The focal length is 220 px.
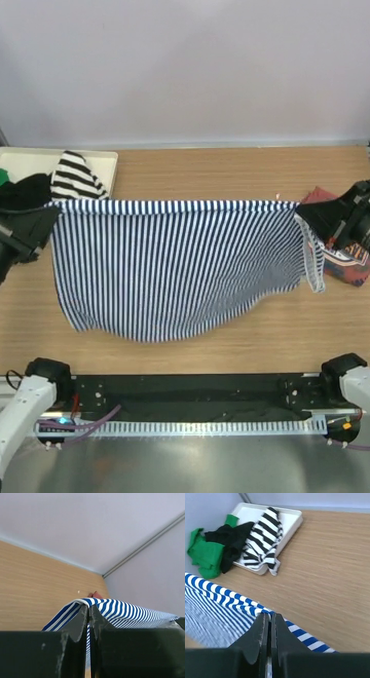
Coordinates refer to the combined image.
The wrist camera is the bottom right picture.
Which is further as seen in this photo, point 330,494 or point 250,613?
point 330,494

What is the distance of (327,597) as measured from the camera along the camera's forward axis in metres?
0.62

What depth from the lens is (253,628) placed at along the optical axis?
0.10 m

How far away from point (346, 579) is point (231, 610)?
0.51 m

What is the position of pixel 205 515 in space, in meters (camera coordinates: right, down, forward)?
(-0.315, -0.303, 0.926)

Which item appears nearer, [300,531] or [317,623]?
[317,623]

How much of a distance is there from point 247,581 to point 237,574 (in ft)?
0.21

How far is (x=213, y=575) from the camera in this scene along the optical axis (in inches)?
34.28

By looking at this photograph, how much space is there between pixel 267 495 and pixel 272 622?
0.95 m

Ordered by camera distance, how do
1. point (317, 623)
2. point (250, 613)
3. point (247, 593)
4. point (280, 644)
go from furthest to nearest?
1. point (247, 593)
2. point (317, 623)
3. point (250, 613)
4. point (280, 644)

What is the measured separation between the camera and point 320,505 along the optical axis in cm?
84.4

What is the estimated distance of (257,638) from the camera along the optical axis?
0.09m

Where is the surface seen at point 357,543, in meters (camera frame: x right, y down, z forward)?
(0.252, -0.133, 0.677)

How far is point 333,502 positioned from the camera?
79.8 cm

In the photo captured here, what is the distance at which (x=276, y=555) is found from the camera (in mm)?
756

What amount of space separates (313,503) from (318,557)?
0.896 ft

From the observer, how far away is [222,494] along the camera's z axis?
3.168ft
